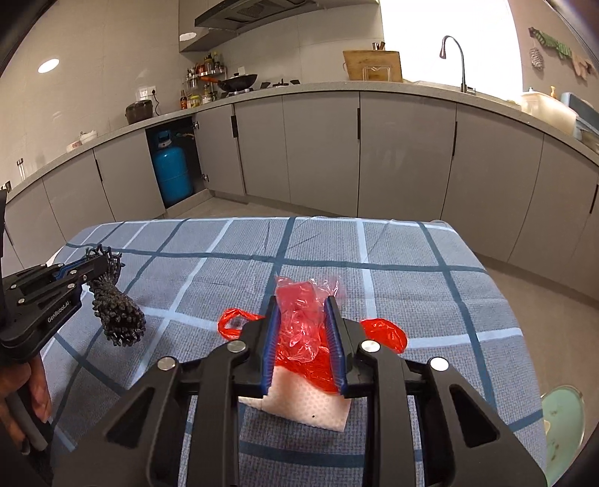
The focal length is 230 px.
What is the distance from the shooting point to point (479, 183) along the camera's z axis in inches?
28.60

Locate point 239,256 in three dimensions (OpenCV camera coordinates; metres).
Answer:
(-0.078, 0.012, 0.293)

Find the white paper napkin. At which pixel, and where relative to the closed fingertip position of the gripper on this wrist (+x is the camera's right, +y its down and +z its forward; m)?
(311, 407), offset (0.007, 0.075, 0.003)

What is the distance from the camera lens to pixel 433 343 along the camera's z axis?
172mm

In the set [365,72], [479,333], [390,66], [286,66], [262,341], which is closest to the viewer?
[262,341]

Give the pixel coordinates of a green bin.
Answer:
[562, 420]

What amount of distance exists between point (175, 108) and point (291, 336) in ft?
7.71

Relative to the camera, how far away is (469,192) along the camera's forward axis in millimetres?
774

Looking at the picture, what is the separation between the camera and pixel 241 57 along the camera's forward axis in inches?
60.00

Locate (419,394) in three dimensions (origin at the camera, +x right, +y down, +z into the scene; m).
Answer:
(0.042, 0.052, 0.061)

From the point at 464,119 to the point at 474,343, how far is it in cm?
89.6

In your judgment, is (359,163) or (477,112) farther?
(359,163)

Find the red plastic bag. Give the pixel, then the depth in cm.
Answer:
(300,333), 13.3 cm

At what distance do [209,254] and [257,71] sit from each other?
196.5 cm

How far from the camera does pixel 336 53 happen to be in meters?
1.17

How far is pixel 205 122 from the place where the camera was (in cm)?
139.8

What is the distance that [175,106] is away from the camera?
1654 millimetres

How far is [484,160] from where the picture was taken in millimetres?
665

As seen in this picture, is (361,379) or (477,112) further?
(477,112)

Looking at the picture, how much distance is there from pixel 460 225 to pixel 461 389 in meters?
1.08
